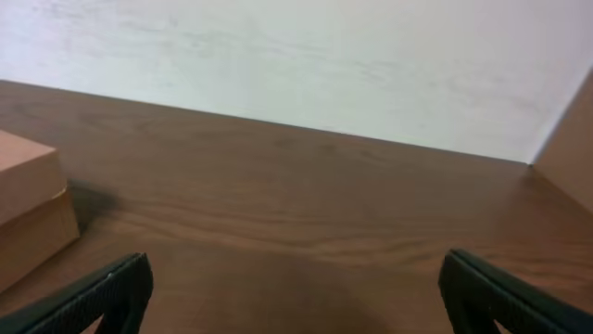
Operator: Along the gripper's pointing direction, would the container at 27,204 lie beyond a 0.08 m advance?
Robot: Yes.
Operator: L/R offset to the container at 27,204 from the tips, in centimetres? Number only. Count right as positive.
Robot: -20.8
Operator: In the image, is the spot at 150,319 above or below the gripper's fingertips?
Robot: Below.
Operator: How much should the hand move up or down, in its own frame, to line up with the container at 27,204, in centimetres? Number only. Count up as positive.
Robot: -5.2
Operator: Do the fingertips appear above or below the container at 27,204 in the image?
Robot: Below.
